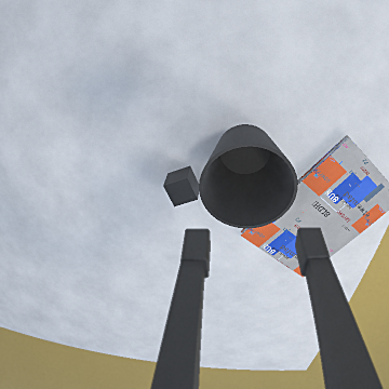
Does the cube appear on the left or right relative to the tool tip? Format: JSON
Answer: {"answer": "left"}
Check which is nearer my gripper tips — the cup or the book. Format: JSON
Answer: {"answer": "cup"}
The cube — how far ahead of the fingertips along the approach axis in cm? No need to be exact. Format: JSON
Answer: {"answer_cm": 19}
